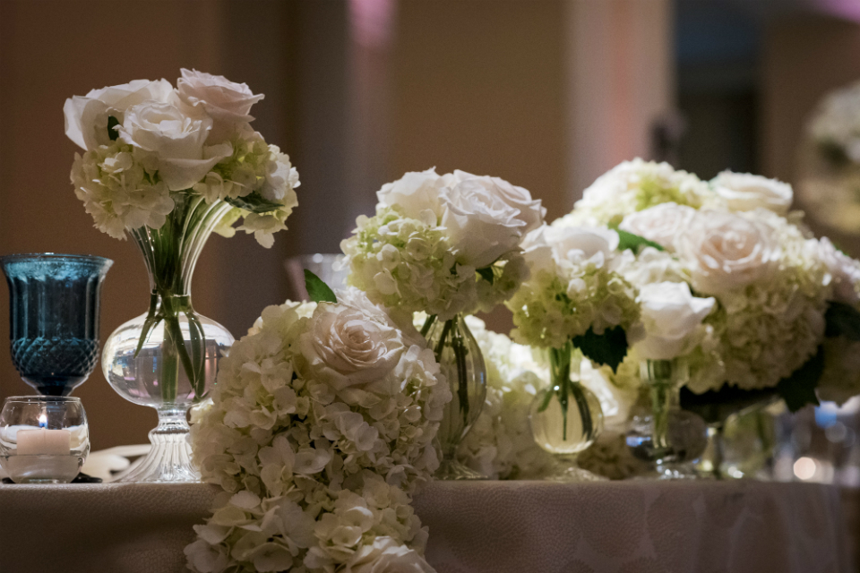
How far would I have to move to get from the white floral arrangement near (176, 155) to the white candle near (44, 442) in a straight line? 23.5 cm.
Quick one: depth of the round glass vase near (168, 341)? 109.1 cm.
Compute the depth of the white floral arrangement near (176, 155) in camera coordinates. 103.3 cm.
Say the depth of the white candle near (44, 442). 105.5 cm.
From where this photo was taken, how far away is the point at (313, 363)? 101.4 cm.
